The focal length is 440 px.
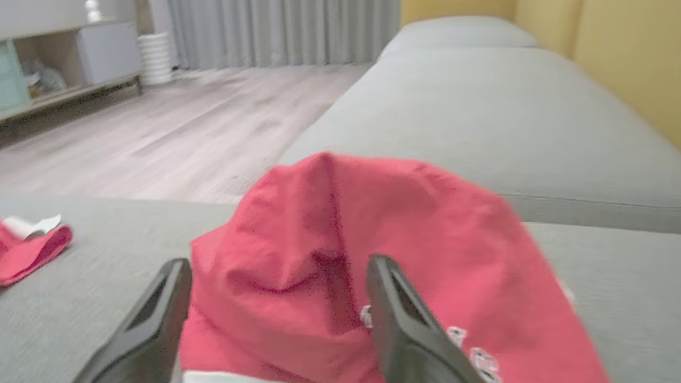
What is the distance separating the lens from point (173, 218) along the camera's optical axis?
40.0cm

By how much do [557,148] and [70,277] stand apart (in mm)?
572

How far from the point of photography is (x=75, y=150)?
1.852 m

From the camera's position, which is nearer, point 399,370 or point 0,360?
point 399,370

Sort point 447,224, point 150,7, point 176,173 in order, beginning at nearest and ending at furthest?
point 447,224 < point 176,173 < point 150,7

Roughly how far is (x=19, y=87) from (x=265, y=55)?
2.058 meters

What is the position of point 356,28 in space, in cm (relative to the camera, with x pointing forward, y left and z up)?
(350.2, -10.8, 123.6)

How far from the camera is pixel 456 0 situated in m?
2.572

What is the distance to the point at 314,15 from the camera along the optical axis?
3513 mm

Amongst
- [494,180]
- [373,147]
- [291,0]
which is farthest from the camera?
[291,0]

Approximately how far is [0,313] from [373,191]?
266 mm

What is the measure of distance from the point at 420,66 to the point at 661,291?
0.934m

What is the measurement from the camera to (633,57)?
3.195 ft

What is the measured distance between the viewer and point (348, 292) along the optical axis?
195 mm

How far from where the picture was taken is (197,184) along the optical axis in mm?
1437

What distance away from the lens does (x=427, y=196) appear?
20.7cm

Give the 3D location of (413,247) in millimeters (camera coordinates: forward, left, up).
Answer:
(196, -32, -25)

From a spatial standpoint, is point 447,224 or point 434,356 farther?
point 447,224

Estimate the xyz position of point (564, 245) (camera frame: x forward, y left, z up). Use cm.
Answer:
(35.1, -16.7, -4.2)

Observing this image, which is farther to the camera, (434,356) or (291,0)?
(291,0)

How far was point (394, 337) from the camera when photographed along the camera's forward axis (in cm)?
8.1

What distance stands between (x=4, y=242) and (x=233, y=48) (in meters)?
3.665

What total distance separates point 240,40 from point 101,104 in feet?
4.531
